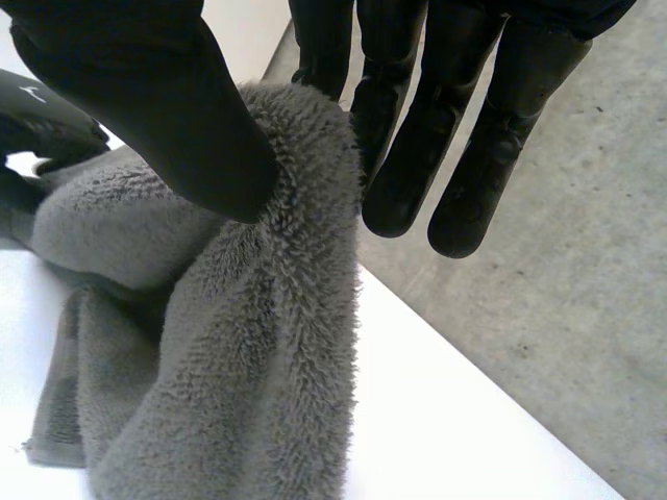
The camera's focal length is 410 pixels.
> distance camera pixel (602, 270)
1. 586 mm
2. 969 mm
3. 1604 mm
1
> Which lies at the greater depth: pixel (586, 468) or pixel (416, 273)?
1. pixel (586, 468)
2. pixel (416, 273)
2
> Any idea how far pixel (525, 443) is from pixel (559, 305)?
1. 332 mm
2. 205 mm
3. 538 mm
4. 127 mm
2
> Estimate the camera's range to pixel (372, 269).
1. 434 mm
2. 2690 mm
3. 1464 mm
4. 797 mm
4
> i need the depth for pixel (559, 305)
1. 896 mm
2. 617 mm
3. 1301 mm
2
